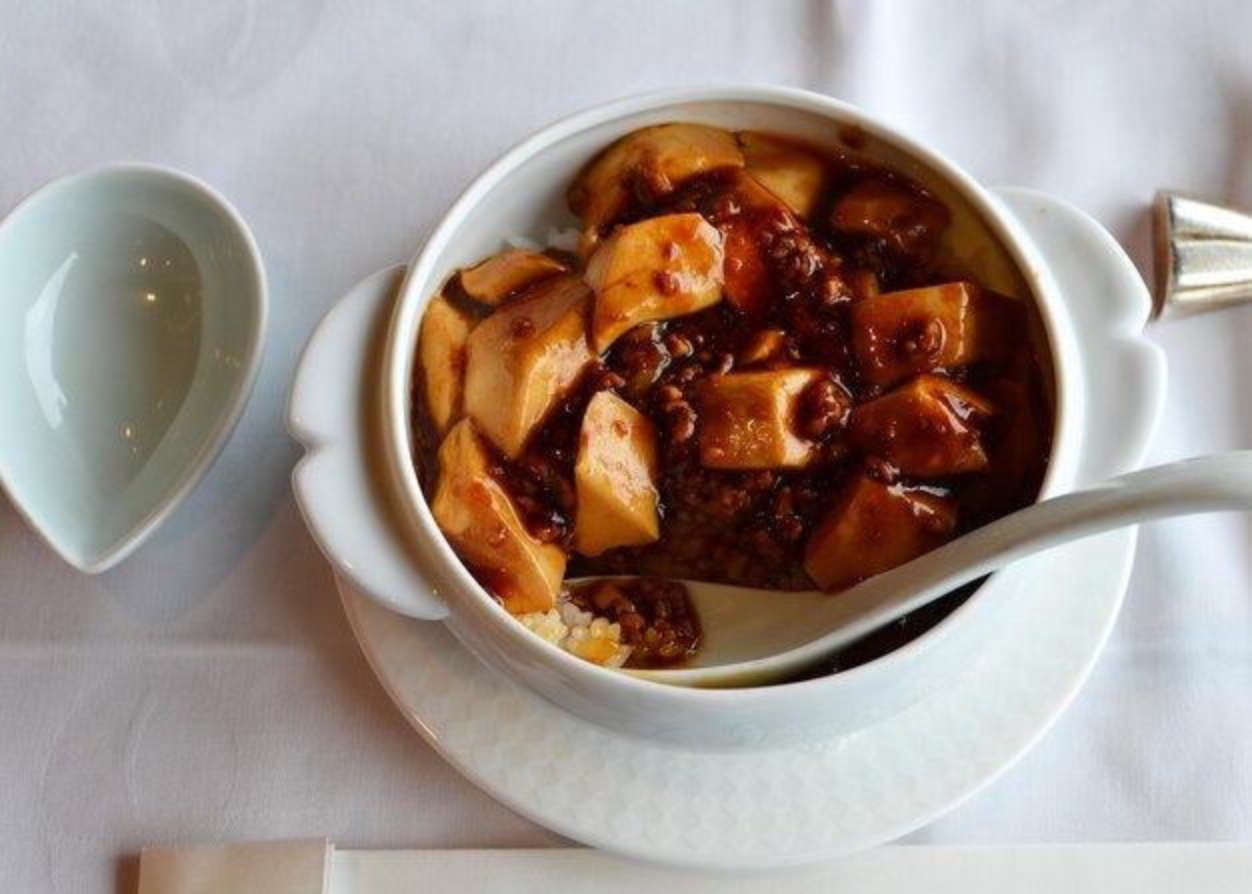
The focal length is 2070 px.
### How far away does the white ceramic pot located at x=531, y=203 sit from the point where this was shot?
roughly 42.8 centimetres

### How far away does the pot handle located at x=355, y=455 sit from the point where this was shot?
roughly 39.8 centimetres

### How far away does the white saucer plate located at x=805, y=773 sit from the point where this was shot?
roughly 40.3 centimetres

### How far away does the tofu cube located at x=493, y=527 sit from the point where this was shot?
roughly 39.2 centimetres

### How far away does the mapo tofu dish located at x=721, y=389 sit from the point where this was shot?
roughly 39.8 centimetres

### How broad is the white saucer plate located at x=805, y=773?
roughly 14.6 centimetres

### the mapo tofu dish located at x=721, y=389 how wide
roughly 12.1 centimetres

